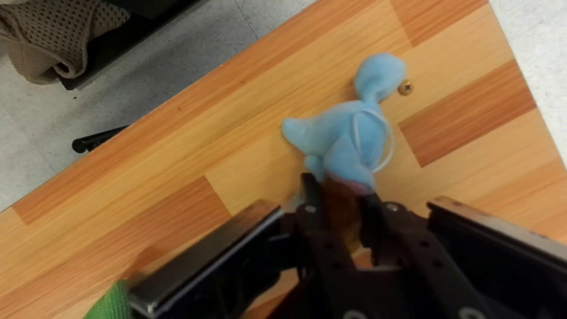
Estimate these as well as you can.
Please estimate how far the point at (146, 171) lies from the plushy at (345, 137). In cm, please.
around 11.8 centimeters
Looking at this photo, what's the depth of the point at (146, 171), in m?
around 0.193 meters
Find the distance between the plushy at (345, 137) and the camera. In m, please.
around 0.156 meters
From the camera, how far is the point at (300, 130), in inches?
around 6.8 inches
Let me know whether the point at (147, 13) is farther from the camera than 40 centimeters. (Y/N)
Y
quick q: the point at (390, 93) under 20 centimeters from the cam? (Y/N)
Y
